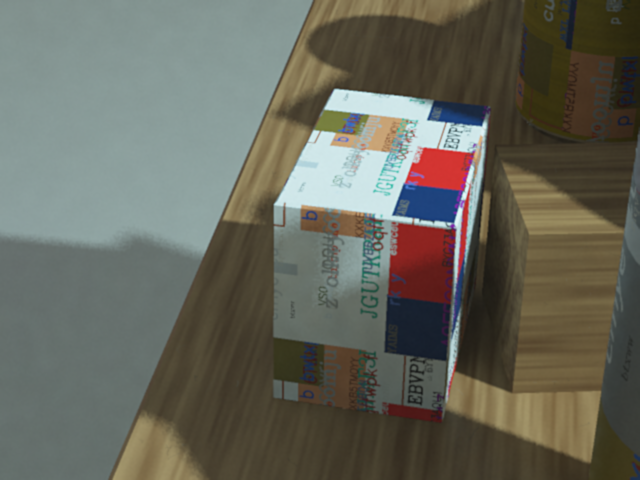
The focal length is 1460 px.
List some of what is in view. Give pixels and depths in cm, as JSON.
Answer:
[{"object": "box", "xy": [379, 254], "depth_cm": 40.2}]

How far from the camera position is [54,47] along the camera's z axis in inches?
106.00

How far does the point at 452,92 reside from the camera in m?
0.623

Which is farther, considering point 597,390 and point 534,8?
point 534,8

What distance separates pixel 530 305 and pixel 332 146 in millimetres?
74

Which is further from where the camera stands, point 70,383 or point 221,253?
point 70,383

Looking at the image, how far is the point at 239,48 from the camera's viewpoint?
270.4 cm

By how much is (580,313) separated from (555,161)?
51 millimetres

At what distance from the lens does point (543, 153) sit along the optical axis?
1.491 ft

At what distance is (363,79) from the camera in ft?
2.076

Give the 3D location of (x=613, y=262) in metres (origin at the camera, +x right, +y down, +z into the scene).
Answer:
(0.084, 0.006, 0.418)

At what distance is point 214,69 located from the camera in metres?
2.621

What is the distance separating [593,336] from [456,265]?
0.054m

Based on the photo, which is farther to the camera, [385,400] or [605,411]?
[385,400]

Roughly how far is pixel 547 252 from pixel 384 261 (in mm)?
49

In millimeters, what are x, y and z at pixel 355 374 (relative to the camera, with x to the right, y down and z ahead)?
(10, 39, 424)

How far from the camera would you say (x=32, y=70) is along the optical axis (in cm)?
260.3

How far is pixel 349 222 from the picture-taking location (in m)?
0.398
